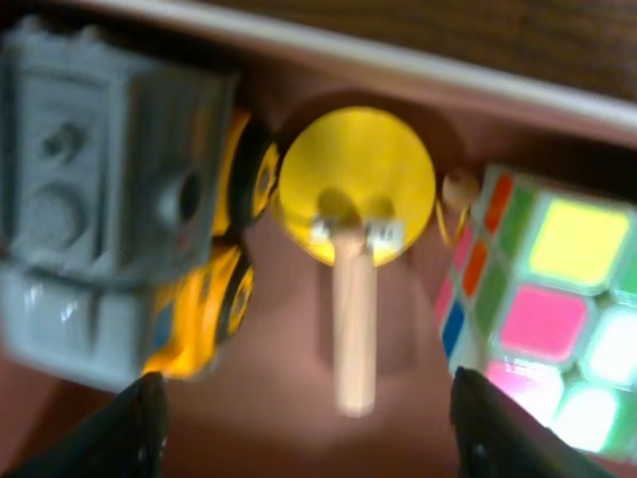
| nearer of point (x=283, y=134) and point (x=317, y=387) | point (x=283, y=134) |
| point (x=292, y=183) depth (millimeters) | 146 |
| point (x=303, y=177)–point (x=17, y=259) distance (millimeters) | 85 |
| point (x=24, y=267) distance to camera (millimeters) | 96 |
| point (x=303, y=177) distance to camera (millimeters) | 145 |
| distance camera to point (x=17, y=259) (millimeters) | 96 |
| camera depth of point (x=53, y=328) (millimeters) | 101 |
| distance point (x=24, y=267) to point (x=283, y=134) (millimeters) | 87 |
